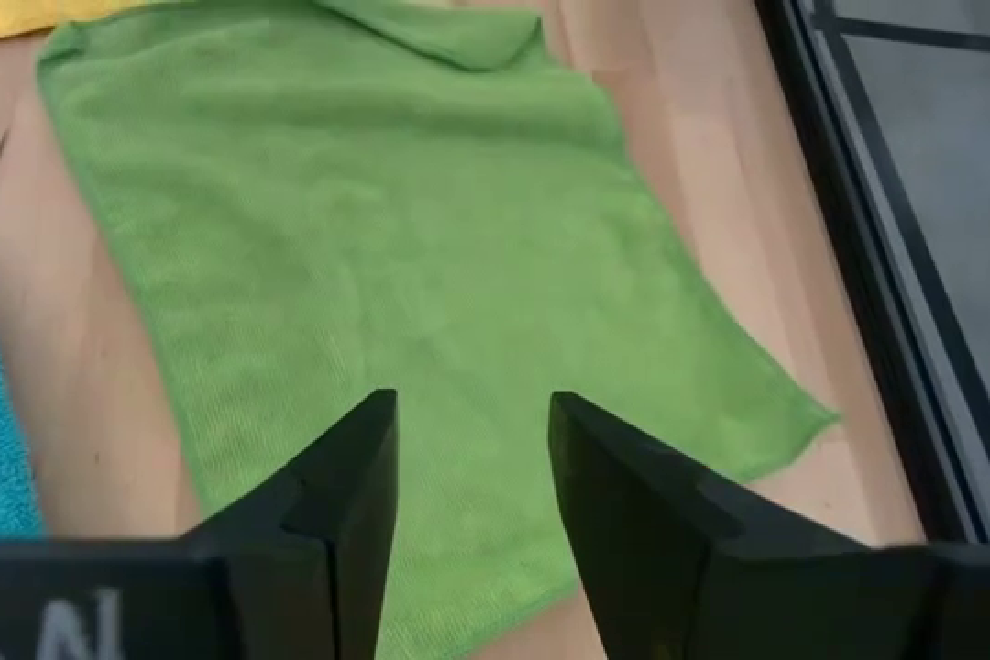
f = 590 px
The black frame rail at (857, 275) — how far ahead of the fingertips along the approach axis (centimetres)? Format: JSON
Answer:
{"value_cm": 25.6}
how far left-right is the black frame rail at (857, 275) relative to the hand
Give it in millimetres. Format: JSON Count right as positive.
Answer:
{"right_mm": 260}
